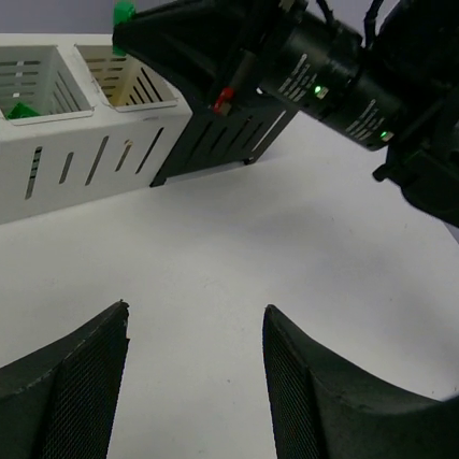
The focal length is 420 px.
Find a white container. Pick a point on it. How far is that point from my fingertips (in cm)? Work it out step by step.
Where the fingertips would meet: pixel (193, 310), depth ≈ 14.9 cm
White container: pixel (112, 120), depth ≈ 36.6 cm
Ahead = object depth - fingertip depth = 36.6 - 14.9 = 21.7 cm
Right of the fingertips ≈ -8.0 cm
Down from the fingertips ≈ -14.0 cm
Straight-line distance = √(ahead² + right² + down²) = √(21.7² + (-8.0)² + (-14.0)²) = 27.0 cm
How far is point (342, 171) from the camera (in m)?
0.733
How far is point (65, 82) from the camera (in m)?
0.381
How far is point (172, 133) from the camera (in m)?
0.434
